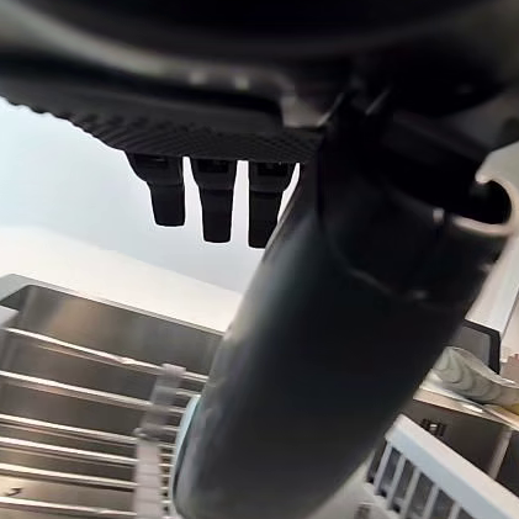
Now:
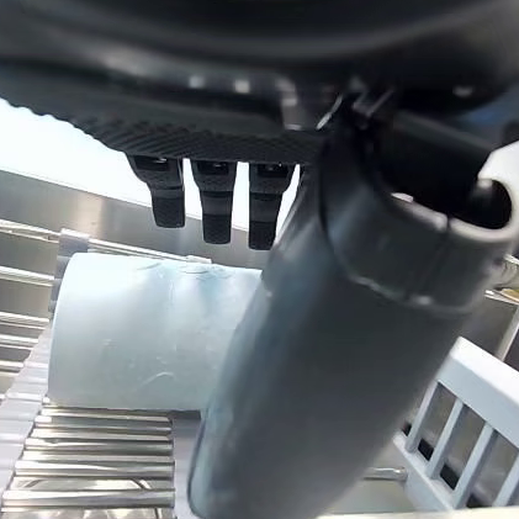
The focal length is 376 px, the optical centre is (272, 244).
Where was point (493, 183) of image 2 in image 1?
on the gripper
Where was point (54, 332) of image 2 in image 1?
hidden
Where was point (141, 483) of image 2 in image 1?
out of view
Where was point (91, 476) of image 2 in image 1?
out of view
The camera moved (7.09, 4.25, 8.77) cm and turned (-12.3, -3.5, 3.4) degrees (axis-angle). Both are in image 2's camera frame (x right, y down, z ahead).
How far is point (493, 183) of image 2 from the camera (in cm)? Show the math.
In image 1: it moves with the camera, so can't triangulate
Estimated depth ≈ 5.8 cm
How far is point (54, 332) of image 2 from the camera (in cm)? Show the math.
In image 1: hidden, so can't triangulate
Estimated depth ≈ 14.4 cm
